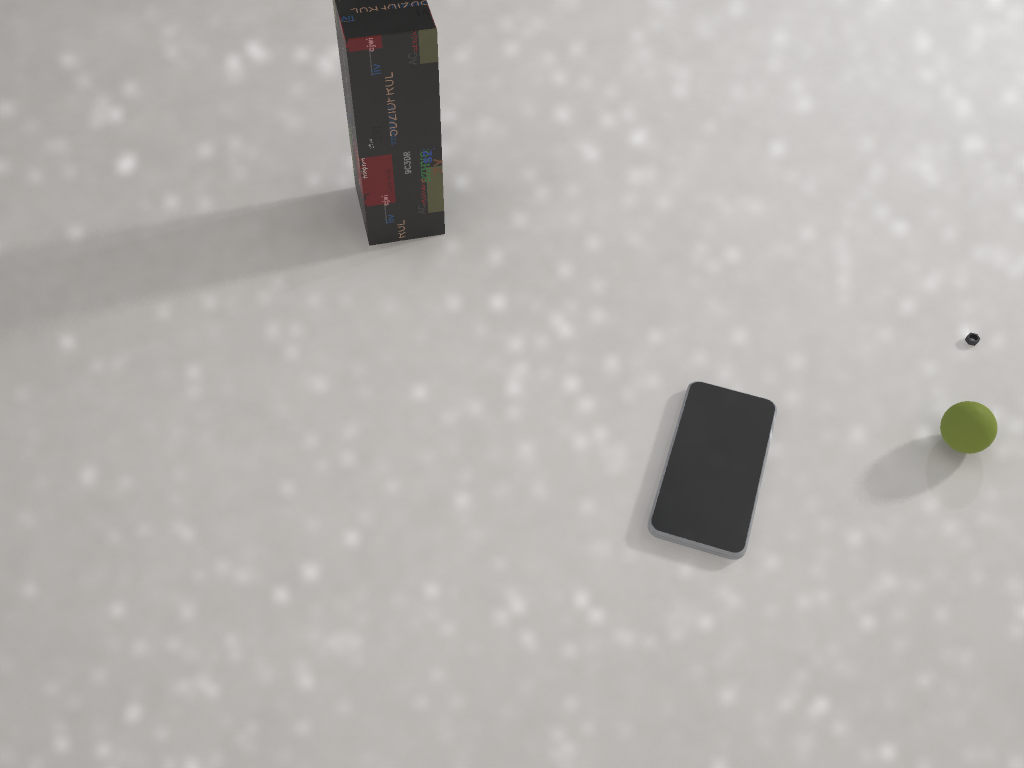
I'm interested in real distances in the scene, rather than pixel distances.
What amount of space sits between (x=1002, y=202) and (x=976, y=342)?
0.20 metres

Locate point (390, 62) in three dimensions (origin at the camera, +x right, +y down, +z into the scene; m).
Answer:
(-0.092, -0.243, 0.788)

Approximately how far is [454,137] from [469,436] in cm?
36.3

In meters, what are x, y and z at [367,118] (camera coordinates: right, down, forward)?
(-0.114, -0.209, 0.822)

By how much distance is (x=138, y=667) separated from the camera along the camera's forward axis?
2.222 feet

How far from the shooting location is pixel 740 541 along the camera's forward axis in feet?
2.42

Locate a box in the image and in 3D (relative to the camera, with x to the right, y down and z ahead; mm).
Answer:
(393, 115), at (-94, -213, 826)

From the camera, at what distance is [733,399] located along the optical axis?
816 mm

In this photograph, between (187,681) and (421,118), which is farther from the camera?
(421,118)

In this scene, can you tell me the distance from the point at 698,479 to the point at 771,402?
0.10m

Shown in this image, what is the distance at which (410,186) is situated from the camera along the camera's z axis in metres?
0.89

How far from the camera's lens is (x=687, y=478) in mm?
769

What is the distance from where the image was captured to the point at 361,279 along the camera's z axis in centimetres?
90.1

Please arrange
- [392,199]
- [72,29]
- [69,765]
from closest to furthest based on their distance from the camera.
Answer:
[69,765], [392,199], [72,29]

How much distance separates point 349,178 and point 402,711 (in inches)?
20.52

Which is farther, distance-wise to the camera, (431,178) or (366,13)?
(431,178)

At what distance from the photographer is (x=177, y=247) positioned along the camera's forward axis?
920 millimetres

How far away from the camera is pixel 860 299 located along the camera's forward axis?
89.8 cm
